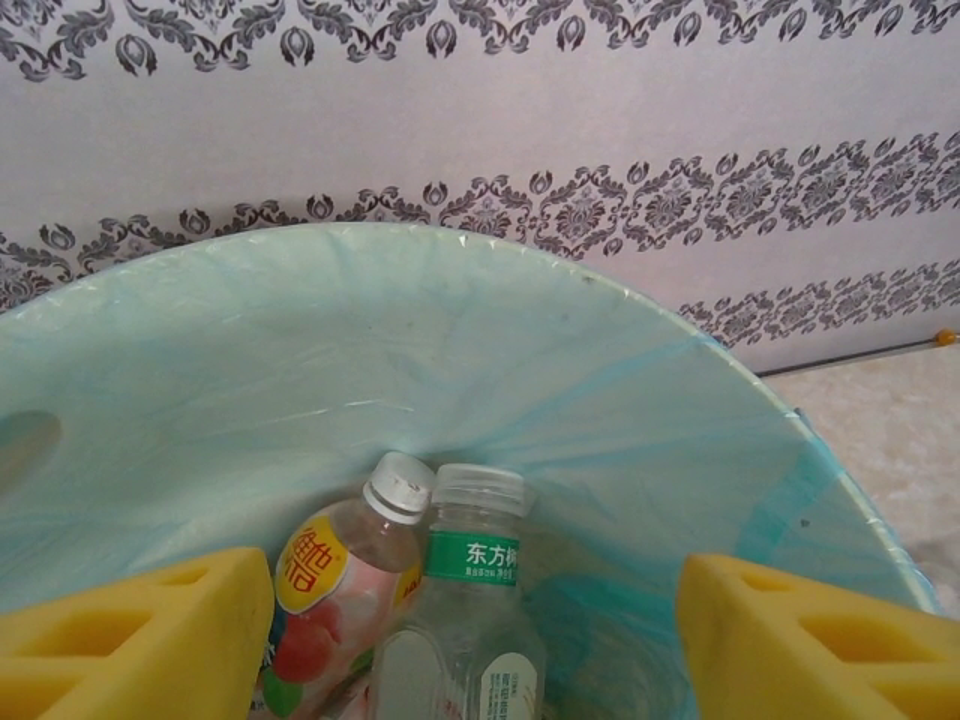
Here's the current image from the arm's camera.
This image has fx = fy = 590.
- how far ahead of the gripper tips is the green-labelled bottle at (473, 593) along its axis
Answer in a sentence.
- In the pointing direction, the distance still to close between the jaws and the green-labelled bottle at (473, 593) is 105 mm.
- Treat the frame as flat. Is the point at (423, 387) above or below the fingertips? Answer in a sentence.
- The point at (423, 387) appears above the fingertips in the frame.
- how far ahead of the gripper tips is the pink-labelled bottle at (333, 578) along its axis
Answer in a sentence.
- In the pointing direction, the distance still to close between the jaws and the pink-labelled bottle at (333, 578) is 115 mm.
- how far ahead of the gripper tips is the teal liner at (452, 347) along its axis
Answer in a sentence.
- In the pointing direction, the distance still to close between the jaws and the teal liner at (452, 347) is 128 mm.
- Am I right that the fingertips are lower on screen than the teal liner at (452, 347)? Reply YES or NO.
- YES.
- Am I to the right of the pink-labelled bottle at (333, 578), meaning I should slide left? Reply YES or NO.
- YES
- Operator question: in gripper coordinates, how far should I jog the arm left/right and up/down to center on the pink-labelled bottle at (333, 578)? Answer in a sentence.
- It's 60 mm left and 119 mm down in the gripper's frame.
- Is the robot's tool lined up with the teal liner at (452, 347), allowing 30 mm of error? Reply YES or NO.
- YES
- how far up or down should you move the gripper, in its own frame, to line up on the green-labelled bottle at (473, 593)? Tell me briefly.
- You'd move 116 mm down.
